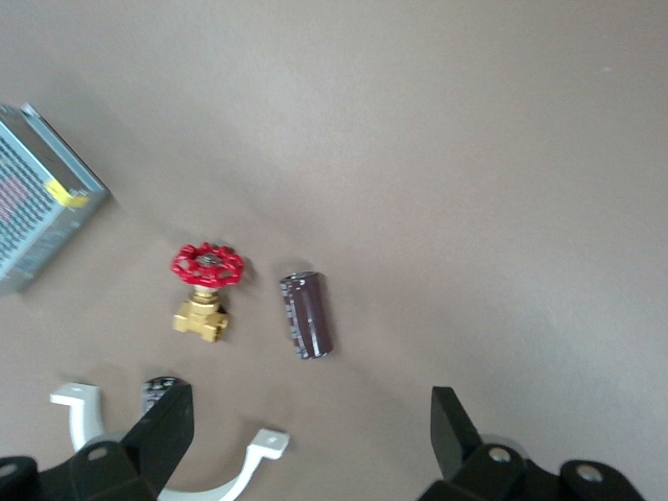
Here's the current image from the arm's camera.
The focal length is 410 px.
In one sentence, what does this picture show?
A black two-fingered gripper is above a plain beige surface holding a metal box with a perforated side, a brass valve with a red handwheel, dark cylindrical parts and a curved white handle.

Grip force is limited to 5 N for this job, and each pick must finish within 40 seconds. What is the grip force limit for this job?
5 N

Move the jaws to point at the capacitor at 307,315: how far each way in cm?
Shift 1.2 cm left and 0.5 cm up.

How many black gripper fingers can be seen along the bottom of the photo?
There are two black gripper fingers.

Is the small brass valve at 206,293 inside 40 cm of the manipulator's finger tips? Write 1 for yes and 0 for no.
1

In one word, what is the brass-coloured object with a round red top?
Valve

